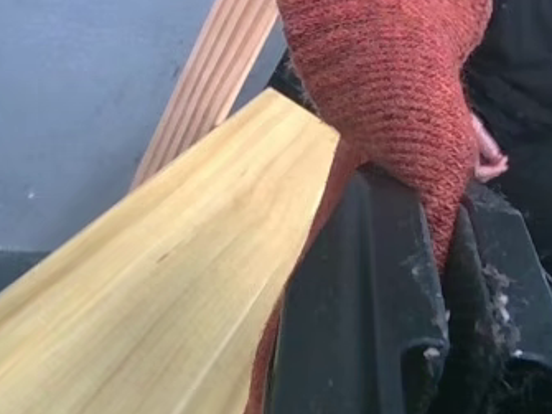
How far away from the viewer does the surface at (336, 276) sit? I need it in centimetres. about 7 centimetres
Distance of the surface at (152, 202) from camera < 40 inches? yes
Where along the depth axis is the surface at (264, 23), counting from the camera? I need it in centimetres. about 43 centimetres
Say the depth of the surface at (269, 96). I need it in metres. about 0.59 metres
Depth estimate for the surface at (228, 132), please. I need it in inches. about 20 inches
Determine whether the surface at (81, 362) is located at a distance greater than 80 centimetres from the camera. no
